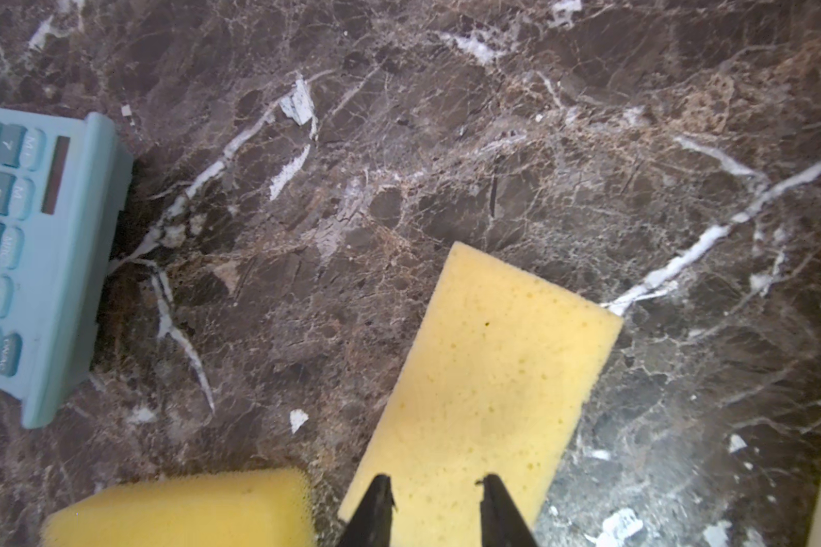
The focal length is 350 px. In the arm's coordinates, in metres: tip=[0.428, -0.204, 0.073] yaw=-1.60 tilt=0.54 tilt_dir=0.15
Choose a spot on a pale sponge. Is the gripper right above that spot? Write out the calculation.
Pale sponge: at (514, 341)
Spot straight below the gripper: (446, 446)
Offset right in the picture ≈ 0.025 m
Offset up in the picture ≈ 0.037 m
Picture right, in the arm's axes = (cos(yaw), sin(yaw)) = (cos(-1.60), sin(-1.60)) = (-0.029, -1.000)
Picture up, in the arm's axes = (-sin(yaw), cos(yaw)) = (1.000, -0.029)
Move = offset right × picture right + offset up × picture up = 0.025 × (-0.029, -1.000) + 0.037 × (1.000, -0.029) = (0.036, -0.026) m
New position = tip + move = (0.428, -0.204) + (0.036, -0.026) = (0.464, -0.230) m
Length of the move = √(0.036² + (-0.026)²) = 0.044 m
Lined up (within 0.02 m)? 0.044 ≥ 0.02, so no
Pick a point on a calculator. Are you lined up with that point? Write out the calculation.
Calculator: at (39, 169)
Spot straight below the gripper: (446, 446)
Offset right in the picture ≈ -0.185 m
Offset up in the picture ≈ 0.109 m
Picture right, in the arm's axes = (cos(yaw), sin(yaw)) = (cos(-1.60), sin(-1.60)) = (-0.029, -1.000)
Picture up, in the arm's axes = (-sin(yaw), cos(yaw)) = (1.000, -0.029)
Move = offset right × picture right + offset up × picture up = -0.185 × (-0.029, -1.000) + 0.109 × (1.000, -0.029) = (0.114, 0.182) m
New position = tip + move = (0.428, -0.204) + (0.114, 0.182) = (0.542, -0.022) m
Length of the move = √(0.114² + 0.182²) = 0.215 m
Lined up (within 0.02 m)? 0.215 ≥ 0.02, so no
